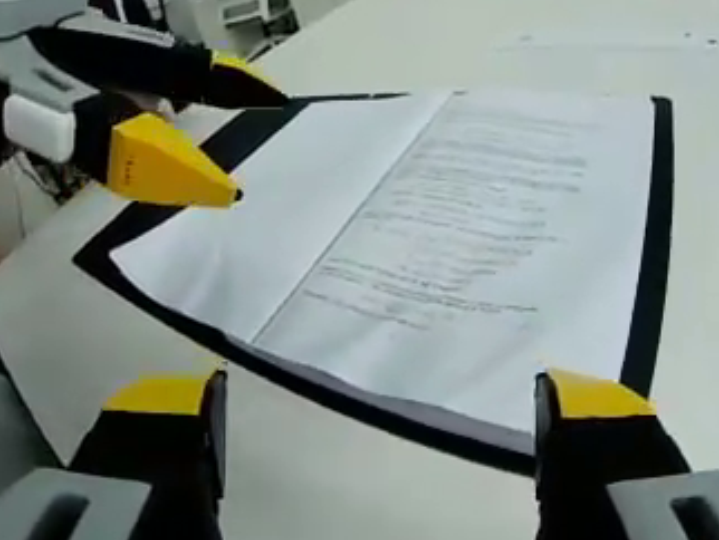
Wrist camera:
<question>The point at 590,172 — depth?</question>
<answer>27.6 centimetres</answer>
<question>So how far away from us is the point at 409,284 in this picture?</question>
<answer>25.9 centimetres</answer>
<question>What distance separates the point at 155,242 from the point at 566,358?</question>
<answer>33.4 centimetres</answer>
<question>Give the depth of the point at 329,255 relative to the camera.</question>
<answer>29.8 centimetres</answer>
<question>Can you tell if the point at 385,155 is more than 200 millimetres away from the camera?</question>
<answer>yes</answer>
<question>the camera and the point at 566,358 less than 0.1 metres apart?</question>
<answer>no</answer>
